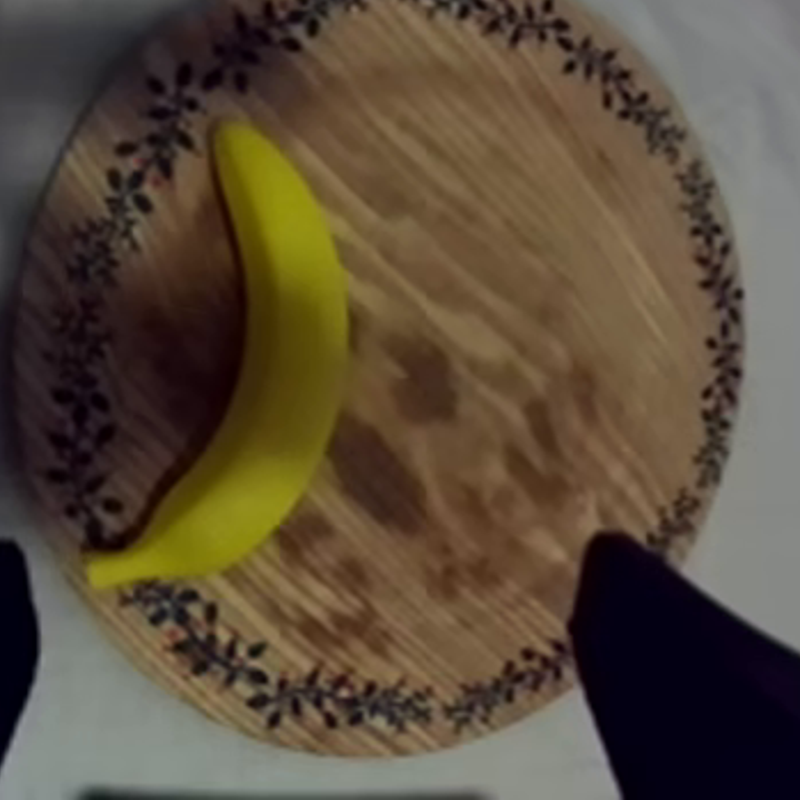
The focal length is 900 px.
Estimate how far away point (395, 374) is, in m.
0.311
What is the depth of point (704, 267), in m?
0.359
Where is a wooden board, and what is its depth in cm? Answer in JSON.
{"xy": [532, 283], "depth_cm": 33.1}
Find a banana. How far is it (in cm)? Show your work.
Position in the image: (280, 374)
Edges: (182, 578), (304, 179)
Size in the image = √((304 - 182)² + (578 - 179)²) = 417 px
Real size ≈ 12.5 cm
Distance = focal length · real size / size in the image = 900 · 12.5 / 417 = 27.0 cm
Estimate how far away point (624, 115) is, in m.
0.336
